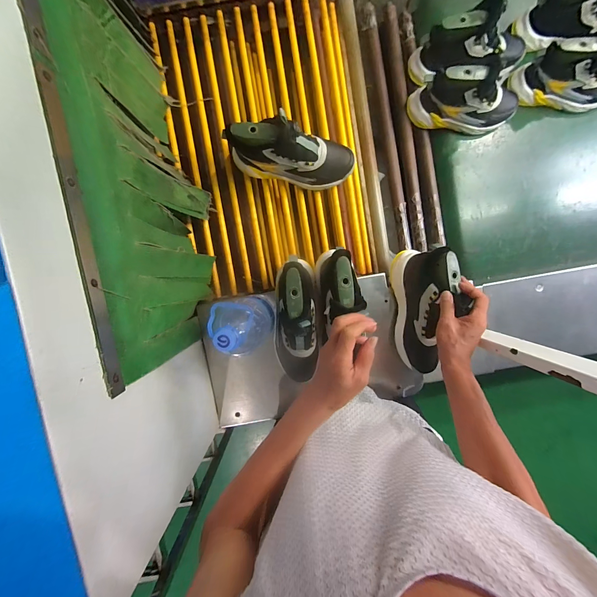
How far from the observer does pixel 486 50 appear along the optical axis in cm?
60.7

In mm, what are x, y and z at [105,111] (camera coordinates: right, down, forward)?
(-280, -272, 410)

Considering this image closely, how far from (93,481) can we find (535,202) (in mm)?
1055

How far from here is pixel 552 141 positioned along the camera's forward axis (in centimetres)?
74.6

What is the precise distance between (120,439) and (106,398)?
5.6cm

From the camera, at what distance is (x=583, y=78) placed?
630 millimetres

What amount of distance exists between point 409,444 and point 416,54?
85.0 centimetres

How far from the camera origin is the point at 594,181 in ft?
2.387

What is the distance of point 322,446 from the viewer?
422mm

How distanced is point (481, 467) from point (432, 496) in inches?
7.48

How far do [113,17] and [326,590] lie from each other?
31.03 inches

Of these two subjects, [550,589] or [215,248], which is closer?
[550,589]

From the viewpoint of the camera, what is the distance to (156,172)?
1.642 ft

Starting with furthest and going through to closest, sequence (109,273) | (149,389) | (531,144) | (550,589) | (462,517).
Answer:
(531,144) → (149,389) → (109,273) → (462,517) → (550,589)

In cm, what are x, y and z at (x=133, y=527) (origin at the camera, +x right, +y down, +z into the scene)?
(-19.8, 27.5, 33.9)

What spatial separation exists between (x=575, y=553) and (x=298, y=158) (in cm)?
62.9

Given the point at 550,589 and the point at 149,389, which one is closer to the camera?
the point at 550,589

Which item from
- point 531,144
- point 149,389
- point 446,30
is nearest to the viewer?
point 149,389

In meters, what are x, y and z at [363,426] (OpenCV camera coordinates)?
(0.110, 0.216, 0.477)

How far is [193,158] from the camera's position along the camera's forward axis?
2.155ft

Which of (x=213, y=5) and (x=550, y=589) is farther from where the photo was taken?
(x=213, y=5)

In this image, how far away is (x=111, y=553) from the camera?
30.0 centimetres

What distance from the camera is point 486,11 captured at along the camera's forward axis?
566mm
